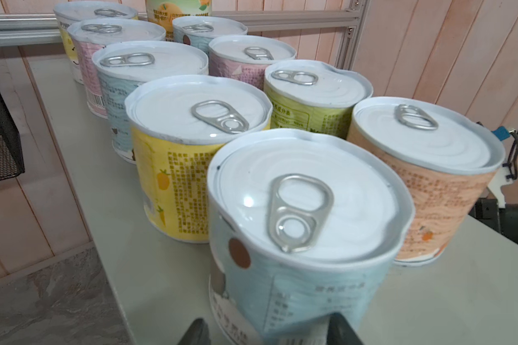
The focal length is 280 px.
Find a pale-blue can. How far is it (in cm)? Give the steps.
Pixel: (303, 217)
Opposite edges: (209, 204), (376, 290)
Apparent span = sqrt((376 - 209)^2 + (290 - 204)^2) = 188 px
Actual span: about 5.9 cm
Depth = focal length * actual span / apparent span = 280 * 5.9 / 188 = 8.8 cm
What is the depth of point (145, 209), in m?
0.164
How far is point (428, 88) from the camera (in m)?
0.675
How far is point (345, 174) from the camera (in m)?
0.108
